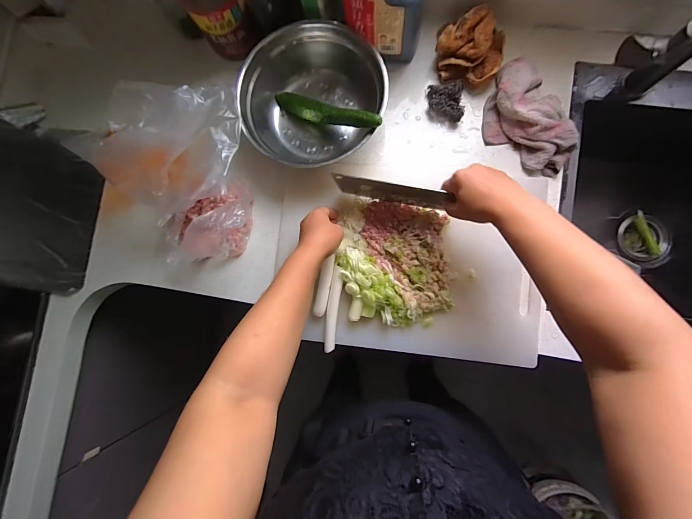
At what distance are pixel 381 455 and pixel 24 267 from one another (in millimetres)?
873

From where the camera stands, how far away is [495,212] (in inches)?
15.15

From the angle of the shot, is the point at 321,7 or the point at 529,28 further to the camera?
the point at 529,28

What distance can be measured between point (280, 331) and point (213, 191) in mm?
327

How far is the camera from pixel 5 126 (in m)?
0.659

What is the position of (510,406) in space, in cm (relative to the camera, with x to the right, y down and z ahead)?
(62.0, 55.6, 120.5)

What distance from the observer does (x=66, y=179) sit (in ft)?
2.192

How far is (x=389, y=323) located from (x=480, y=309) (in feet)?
0.529

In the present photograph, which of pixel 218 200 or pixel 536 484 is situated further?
pixel 536 484

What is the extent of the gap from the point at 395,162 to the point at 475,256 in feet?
0.726

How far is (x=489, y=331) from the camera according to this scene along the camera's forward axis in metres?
0.550

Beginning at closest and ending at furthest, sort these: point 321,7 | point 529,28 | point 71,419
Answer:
point 321,7, point 529,28, point 71,419

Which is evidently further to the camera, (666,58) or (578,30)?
(578,30)

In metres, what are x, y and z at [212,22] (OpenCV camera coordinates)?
(-0.224, -0.399, 0.536)

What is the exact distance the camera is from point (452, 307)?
54.2 centimetres

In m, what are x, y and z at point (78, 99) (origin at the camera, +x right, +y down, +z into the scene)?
(-0.580, -0.349, 0.695)

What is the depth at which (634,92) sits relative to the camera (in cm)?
56.1

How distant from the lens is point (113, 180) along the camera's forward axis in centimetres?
49.7

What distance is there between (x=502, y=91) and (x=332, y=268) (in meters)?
0.421

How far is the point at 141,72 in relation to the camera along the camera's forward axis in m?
0.711

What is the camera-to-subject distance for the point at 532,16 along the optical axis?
0.585 metres

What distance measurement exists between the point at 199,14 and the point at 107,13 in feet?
1.047

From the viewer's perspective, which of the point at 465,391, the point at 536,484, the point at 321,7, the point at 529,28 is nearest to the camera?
the point at 321,7
